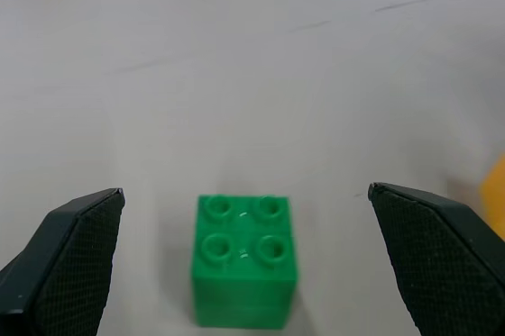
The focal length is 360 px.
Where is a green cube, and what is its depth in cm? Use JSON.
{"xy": [243, 261], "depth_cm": 11.1}
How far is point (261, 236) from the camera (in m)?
0.117
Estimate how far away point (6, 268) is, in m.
0.063
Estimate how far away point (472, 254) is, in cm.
6.3
